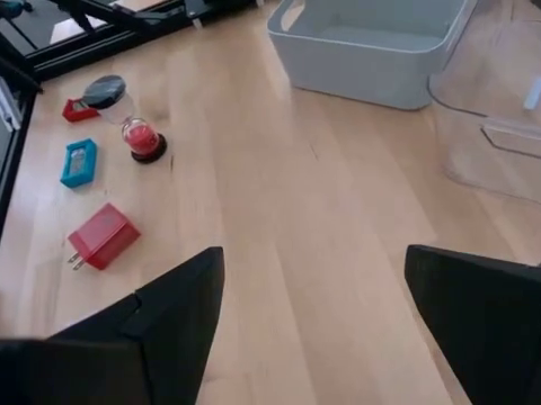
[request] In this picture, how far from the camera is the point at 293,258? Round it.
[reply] About 34 cm.
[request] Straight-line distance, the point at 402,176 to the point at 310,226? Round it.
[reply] About 10 cm.
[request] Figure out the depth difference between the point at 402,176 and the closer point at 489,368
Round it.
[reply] About 28 cm.
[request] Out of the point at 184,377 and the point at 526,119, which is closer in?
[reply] The point at 184,377.
